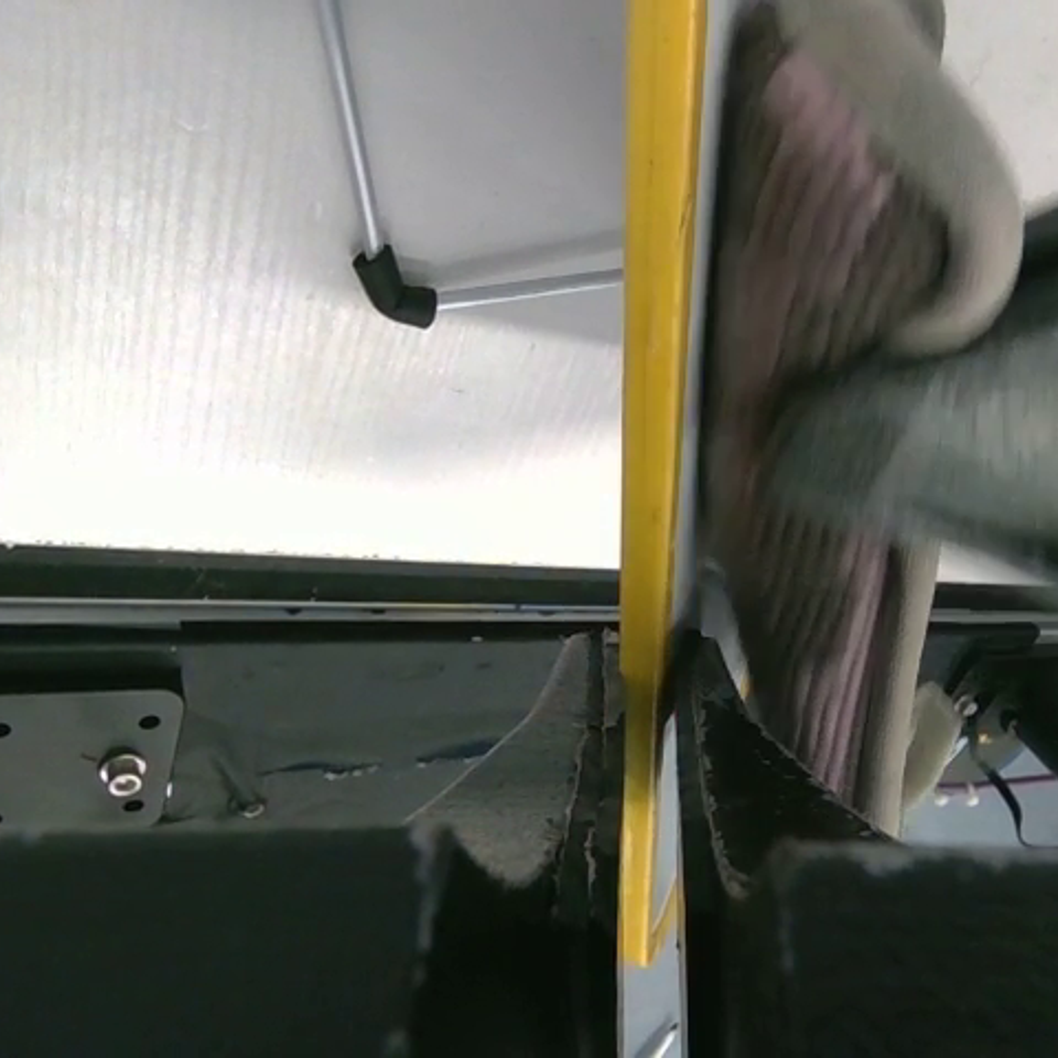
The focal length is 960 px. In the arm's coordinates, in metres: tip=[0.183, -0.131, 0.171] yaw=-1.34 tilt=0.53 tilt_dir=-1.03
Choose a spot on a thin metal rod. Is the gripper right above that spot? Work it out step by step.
Thin metal rod: pixel (369, 208)
Where the gripper would land: (384, 276)
Error right in the image ≈ 0.000 m
Error up in the image ≈ 0.017 m
Image right, in the arm's axes = (cos(yaw), sin(yaw)) = (cos(-1.34), sin(-1.34)) = (0.229, -0.973)
Image up, in the arm's axes = (-sin(yaw), cos(yaw)) = (0.973, 0.229)
Move = error right × image right + error up × image up = 0.000 × (0.229, -0.973) + 0.017 × (0.973, 0.229) = (0.017, 0.004) m
Goal = tip + move = (0.183, -0.131) + (0.017, 0.004) = (0.200, -0.127) m
Distance to move = √(0.017² + 0.004²) = 0.017 m
Lined up (within 0.02 m)? 0.017 < 0.02, so yes
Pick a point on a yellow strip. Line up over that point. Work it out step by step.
Yellow strip: pixel (649, 276)
Where the gripper would land: (384, 276)
Error right in the image ≈ -0.011 m (measured in the arm's xy plane; from this camera angle, the point appears right of the landing spot)
Error up in the image ≈ 0.076 m
Image right, in the arm's axes = (cos(yaw), sin(yaw)) = (cos(-1.34), sin(-1.34)) = (0.229, -0.973)
Image up, in the arm's axes = (-sin(yaw), cos(yaw)) = (0.973, 0.229)
Move = error right × image right + error up × image up = -0.011 × (0.229, -0.973) + 0.076 × (0.973, 0.229) = (0.071, 0.028) m
Goal = tip + move = (0.183, -0.131) + (0.071, 0.028) = (0.254, -0.103) m
Distance to move = √(0.071² + 0.028²) = 0.076 m
Already lined up (within 0.02 m)? 0.076 ≥ 0.02, so no
